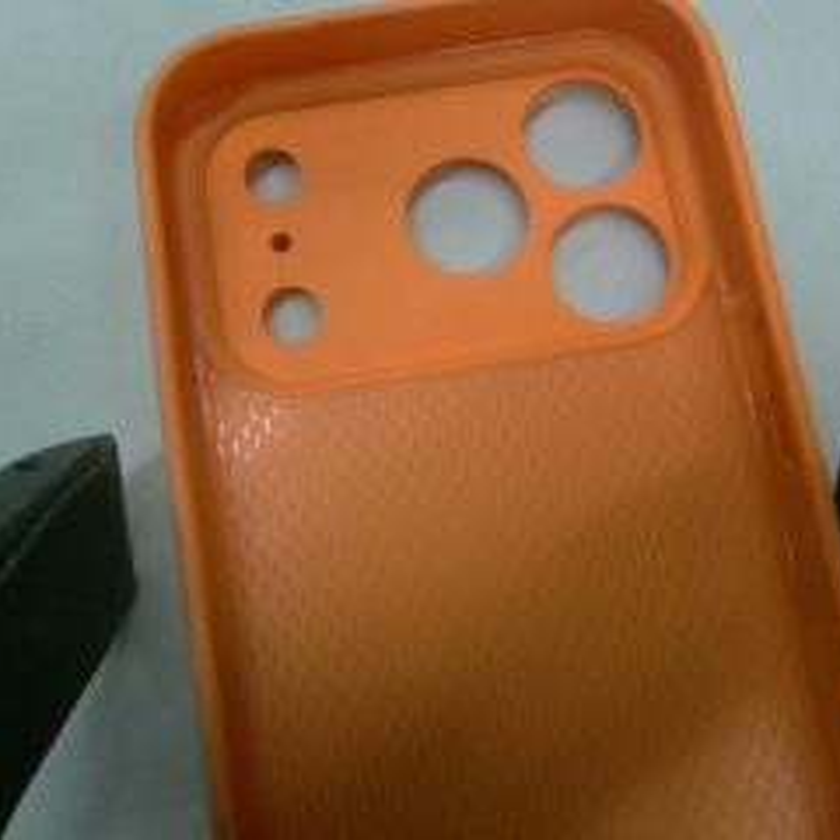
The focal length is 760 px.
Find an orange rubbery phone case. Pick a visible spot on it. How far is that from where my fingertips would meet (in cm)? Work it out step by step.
Where the fingertips would meet: at (469, 463), depth ≈ 11.2 cm
Orange rubbery phone case: at (526, 621), depth ≈ 9.4 cm
Forward = object depth − fingertip depth = 9.4 − 11.2 = -1.8 cm
Right of the fingertips ≈ 0.5 cm
Down from the fingertips ≈ 1.9 cm
Straight-line distance = √(forward² + right² + down²) = √((-1.8)² + 0.5² + 1.9²) = 2.7 cm
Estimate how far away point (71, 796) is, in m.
0.09
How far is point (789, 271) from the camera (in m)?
0.10
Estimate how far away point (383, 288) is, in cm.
10.3
